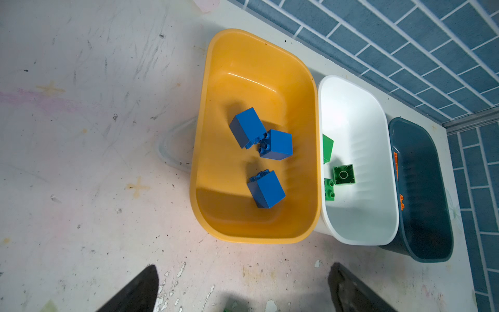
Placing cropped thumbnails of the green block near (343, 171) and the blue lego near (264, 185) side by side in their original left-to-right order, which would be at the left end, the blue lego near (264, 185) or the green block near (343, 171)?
The blue lego.
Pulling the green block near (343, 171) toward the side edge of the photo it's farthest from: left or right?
Left.
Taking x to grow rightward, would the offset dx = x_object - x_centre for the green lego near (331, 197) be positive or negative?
Positive.
